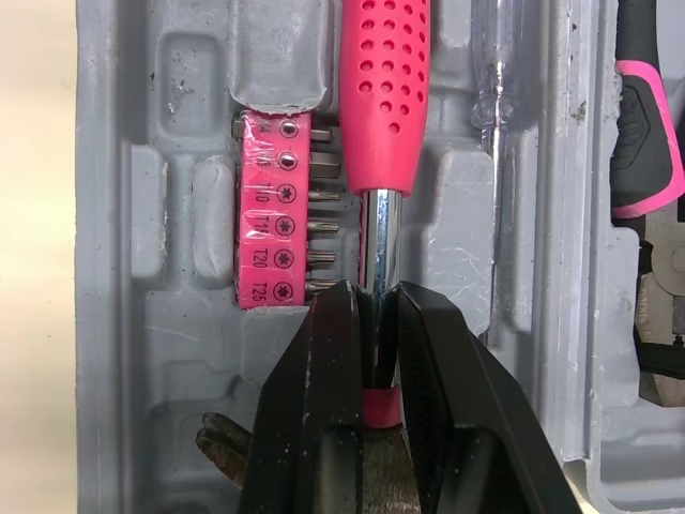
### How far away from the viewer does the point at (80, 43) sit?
It's 8.4 cm away.

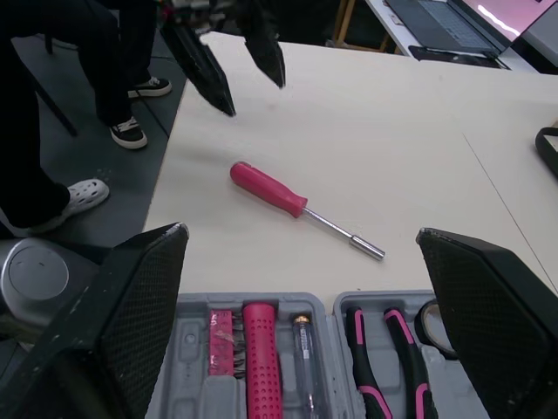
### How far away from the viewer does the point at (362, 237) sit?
It's 33.0 cm away.

